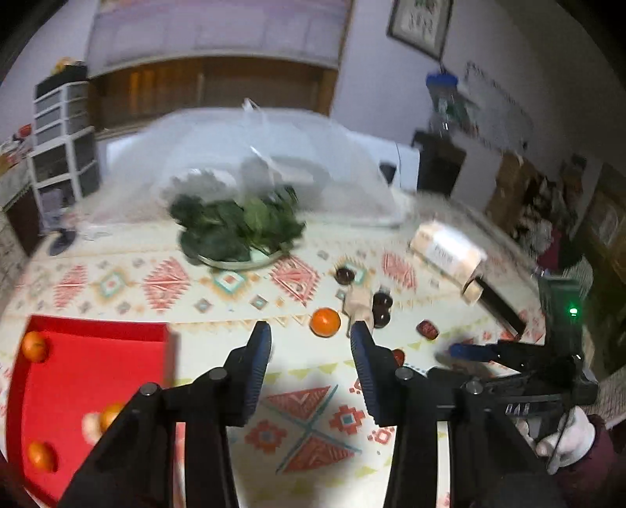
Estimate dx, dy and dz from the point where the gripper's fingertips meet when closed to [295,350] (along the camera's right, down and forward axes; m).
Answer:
(-0.017, 0.058, 0.118)

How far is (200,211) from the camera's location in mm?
316

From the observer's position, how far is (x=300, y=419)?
18.9cm

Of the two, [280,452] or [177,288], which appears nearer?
[280,452]

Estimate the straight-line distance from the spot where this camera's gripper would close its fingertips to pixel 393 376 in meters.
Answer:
0.06

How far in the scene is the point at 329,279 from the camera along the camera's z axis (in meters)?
0.35

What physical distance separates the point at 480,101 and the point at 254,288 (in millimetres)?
1933

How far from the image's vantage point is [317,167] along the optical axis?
0.48m

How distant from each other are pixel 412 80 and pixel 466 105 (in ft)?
1.44

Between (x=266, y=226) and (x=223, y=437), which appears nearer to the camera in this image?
(x=223, y=437)

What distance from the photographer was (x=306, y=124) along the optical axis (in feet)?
1.49

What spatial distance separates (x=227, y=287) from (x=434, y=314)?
0.987ft

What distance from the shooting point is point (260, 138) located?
0.46 m

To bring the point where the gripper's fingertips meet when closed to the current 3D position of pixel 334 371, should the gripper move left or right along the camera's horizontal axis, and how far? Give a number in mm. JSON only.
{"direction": "right", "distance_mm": 25}

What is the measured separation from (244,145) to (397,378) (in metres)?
0.53

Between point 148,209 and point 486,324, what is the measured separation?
0.65 meters

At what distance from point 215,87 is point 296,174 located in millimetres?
1104

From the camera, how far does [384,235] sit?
1.565ft

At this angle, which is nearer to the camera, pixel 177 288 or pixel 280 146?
pixel 177 288

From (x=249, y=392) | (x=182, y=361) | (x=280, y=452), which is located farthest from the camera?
(x=182, y=361)

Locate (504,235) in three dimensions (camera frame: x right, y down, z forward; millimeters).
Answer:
(730, -110, 690)

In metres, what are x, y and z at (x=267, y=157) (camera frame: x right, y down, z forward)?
(-0.093, -0.230, 0.474)

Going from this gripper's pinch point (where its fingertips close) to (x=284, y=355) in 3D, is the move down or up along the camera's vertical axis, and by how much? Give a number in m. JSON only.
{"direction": "down", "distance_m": 0.062}

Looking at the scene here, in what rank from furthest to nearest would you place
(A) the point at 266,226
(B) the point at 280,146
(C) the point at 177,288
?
(B) the point at 280,146 > (A) the point at 266,226 > (C) the point at 177,288

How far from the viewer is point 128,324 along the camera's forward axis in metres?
0.19

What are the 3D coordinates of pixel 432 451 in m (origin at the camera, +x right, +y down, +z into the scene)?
(0.031, 0.048, 0.042)

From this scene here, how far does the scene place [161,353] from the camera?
0.673 ft
